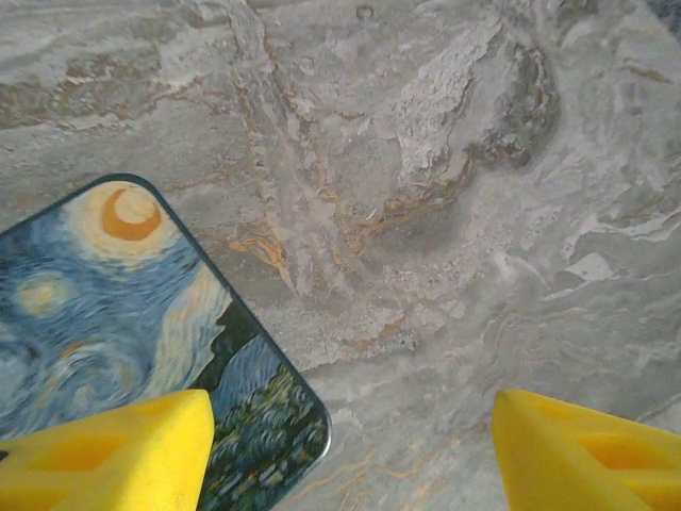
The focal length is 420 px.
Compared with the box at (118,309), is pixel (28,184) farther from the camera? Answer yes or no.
Yes
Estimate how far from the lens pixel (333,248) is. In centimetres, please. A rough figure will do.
24 centimetres
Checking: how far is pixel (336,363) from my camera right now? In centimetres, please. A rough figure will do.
23 centimetres
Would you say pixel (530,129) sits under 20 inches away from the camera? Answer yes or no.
Yes
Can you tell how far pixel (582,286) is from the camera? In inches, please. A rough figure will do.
11 inches
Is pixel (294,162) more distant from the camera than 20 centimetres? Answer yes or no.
Yes
